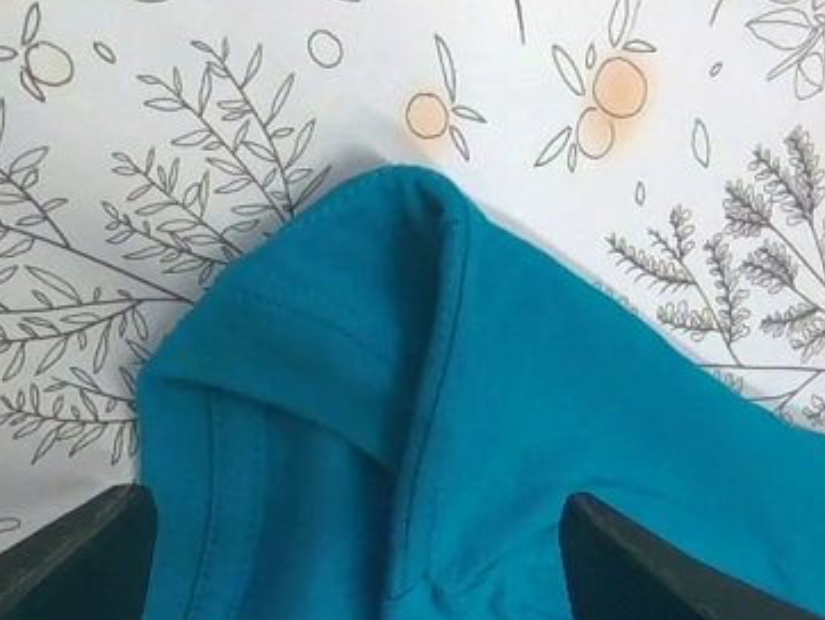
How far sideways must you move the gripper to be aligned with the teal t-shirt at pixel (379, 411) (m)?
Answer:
0.005 meters to the right.
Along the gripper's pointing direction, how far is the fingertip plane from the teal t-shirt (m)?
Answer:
About 0.023 meters.
